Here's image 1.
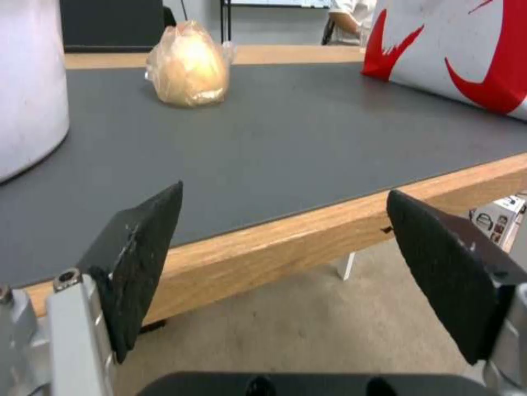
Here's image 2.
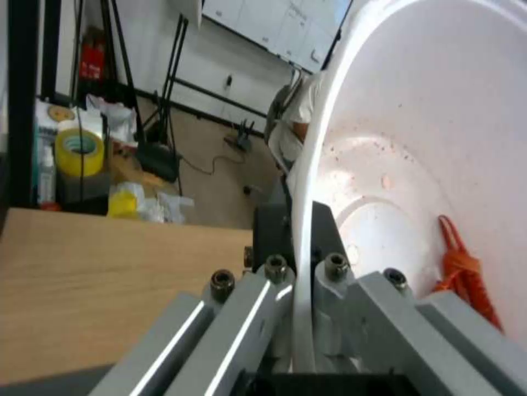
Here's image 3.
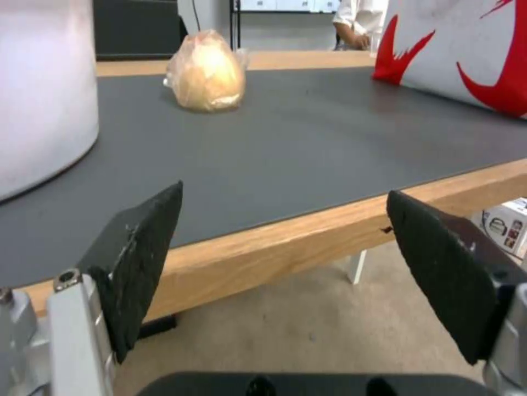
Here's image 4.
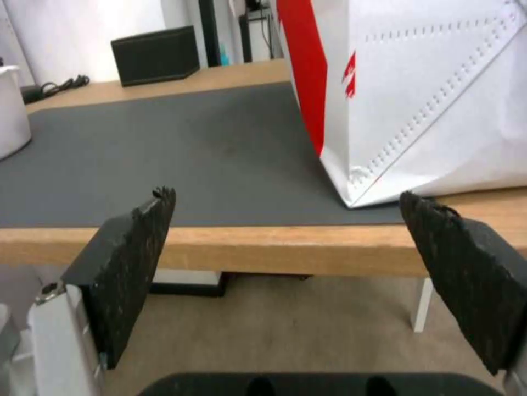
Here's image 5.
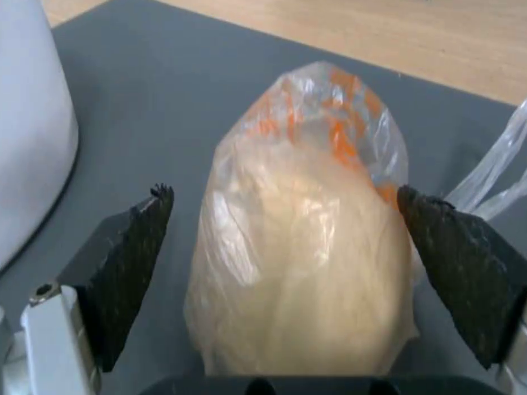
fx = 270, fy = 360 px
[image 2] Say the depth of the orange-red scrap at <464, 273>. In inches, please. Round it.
9

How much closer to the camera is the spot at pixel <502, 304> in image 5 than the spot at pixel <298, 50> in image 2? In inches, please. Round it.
117

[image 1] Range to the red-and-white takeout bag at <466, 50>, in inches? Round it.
13

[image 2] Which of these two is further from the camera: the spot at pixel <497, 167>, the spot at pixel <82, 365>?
spot at pixel <82, 365>

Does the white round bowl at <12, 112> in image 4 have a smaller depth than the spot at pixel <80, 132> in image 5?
no

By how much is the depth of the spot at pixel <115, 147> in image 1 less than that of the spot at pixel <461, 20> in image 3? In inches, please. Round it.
5

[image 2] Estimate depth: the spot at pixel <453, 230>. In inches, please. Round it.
9

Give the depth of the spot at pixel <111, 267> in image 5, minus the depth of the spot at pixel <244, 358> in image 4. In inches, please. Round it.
-37

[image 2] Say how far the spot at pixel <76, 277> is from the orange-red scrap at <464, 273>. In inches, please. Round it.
23

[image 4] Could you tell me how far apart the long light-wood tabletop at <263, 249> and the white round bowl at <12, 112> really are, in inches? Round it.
19

